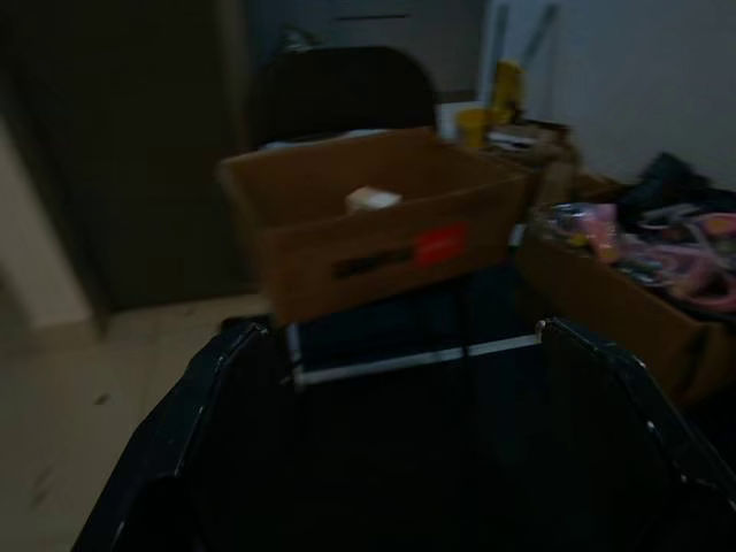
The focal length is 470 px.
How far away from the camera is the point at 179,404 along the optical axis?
0.074 meters

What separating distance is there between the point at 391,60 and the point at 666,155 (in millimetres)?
742

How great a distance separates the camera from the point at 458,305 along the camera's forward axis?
97.9 centimetres

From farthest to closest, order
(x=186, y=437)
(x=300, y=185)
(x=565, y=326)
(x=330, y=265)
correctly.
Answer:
(x=300, y=185) > (x=330, y=265) > (x=565, y=326) > (x=186, y=437)

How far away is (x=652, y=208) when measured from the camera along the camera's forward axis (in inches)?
42.85

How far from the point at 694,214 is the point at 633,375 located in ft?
3.838

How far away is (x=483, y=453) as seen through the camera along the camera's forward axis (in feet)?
3.077

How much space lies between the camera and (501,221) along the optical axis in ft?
2.627

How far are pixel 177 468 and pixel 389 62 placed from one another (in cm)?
101.1

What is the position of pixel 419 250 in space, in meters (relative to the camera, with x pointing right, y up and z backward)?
(0.078, 0.039, -0.742)

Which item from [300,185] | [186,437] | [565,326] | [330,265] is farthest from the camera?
[300,185]

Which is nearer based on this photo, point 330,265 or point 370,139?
point 330,265

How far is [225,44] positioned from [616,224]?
100.2cm

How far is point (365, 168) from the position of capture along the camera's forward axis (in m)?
0.963

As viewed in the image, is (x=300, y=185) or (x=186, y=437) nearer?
(x=186, y=437)

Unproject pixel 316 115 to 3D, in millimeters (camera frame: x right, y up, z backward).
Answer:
(-107, 323, -953)

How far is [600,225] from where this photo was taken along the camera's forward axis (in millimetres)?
996

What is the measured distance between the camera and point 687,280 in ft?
2.921

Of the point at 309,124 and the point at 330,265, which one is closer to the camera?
the point at 330,265

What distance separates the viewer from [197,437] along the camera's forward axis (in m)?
0.069

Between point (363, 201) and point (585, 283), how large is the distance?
50.7cm

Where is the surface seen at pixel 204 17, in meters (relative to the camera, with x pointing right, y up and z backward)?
(-0.360, 0.561, -1.023)

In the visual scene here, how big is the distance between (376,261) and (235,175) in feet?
1.081
